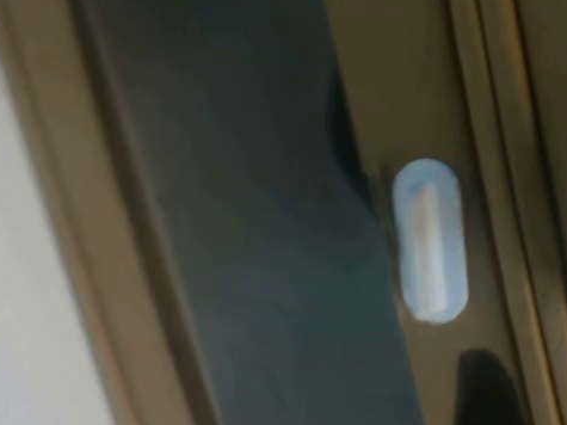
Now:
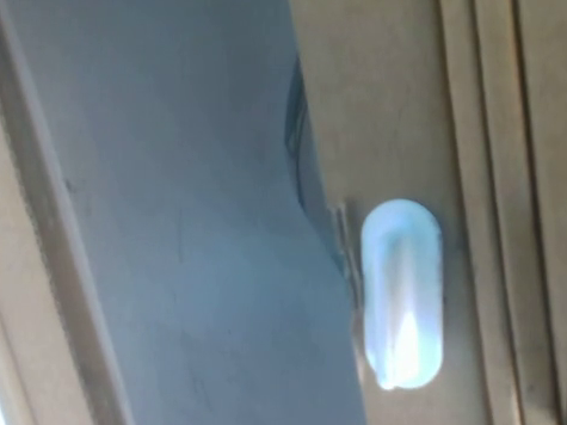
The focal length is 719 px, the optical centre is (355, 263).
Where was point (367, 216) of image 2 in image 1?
[396, 175]
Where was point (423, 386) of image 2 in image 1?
[452, 320]
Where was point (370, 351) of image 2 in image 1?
[406, 292]
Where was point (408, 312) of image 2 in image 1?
[435, 250]
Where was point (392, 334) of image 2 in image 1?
[423, 270]
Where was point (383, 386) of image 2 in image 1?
[419, 316]
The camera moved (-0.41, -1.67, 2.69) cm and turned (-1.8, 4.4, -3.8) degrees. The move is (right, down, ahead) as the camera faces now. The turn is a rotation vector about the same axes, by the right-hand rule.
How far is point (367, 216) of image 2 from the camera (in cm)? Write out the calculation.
In image 1: (396, 175)
Lens distortion: small
With the camera's turn undone = (396, 175) rotated by (1.8, -4.4, 3.8) degrees = (347, 153)
Disparity in y = 153 − 216 = -63 px
Pixels from centre = 153 − 263 = -110 px
Depth = (focal length × move down − pixels from centre × move ahead) ÷ disparity = (719 × (-1.67) − (-110) × 2.69) ÷ (-63) = (-1200.73 − (-295.9)) ÷ (-63) = -904.83 ÷ (-63) = 14.4 cm
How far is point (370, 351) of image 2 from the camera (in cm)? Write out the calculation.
In image 1: (406, 292)
Lens distortion: small
With the camera's turn undone = (406, 292) rotated by (1.8, -4.4, 3.8) degrees = (349, 271)
Disparity in y = 271 − 351 = -80 px
Pixels from centre = 271 − 263 = 8 px
Depth = (focal length × move down − pixels from centre × move ahead) ÷ disparity = (719 × (-1.67) − 8 × 2.69) ÷ (-80) = (-1200.73 − 21.52) ÷ (-80) = -1222.25 ÷ (-80) = 15.3 cm
